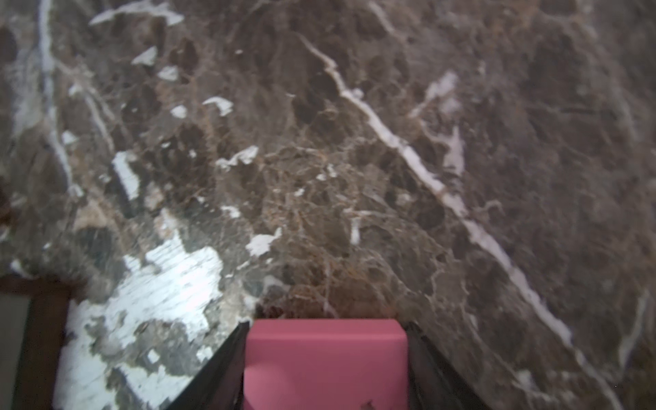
The distance from the camera to pixel 90,143 is 10.4 cm.
The range from the camera to pixel 60,291 is 9.6 cm.
The real-world distance between pixel 60,291 and pixel 554,292 is approximately 21.2 cm.
Measured point to point, pixel 90,143 and pixel 394,179 are 13.9 cm apart.
The distance from the camera to pixel 563,117 is 10.5 cm.
